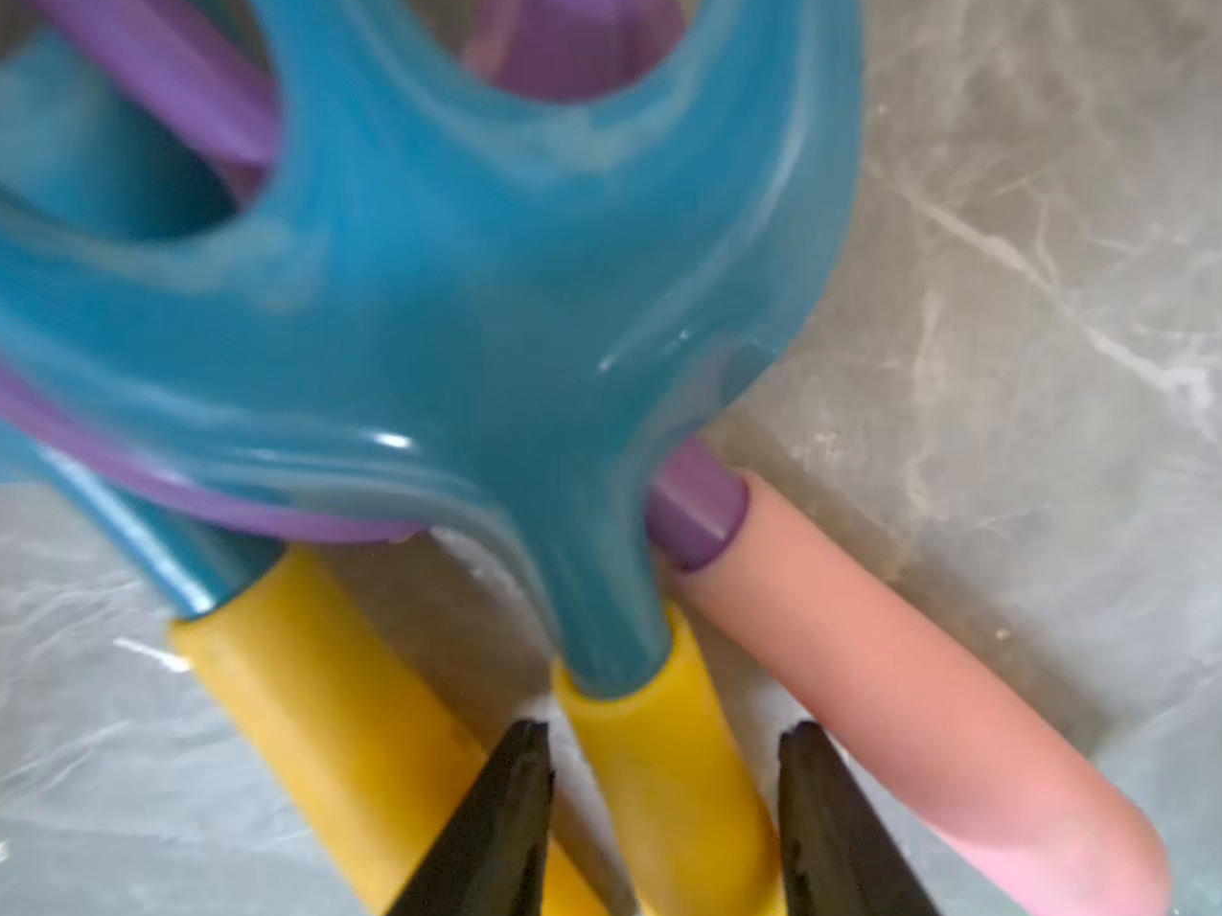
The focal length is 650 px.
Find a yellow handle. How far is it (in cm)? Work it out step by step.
Pixel: (688, 810)
Endpoints: (615, 828), (747, 775)
Span in the image = √((747 − 615)² + (828 − 775)²) = 142 px
True span ≈ 1.8 cm
Distance = focal length × true span ÷ span in the image = 650 × 1.8 ÷ 142 = 8.2 cm
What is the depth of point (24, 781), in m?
0.103
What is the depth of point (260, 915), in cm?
11.6
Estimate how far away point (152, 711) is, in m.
0.101
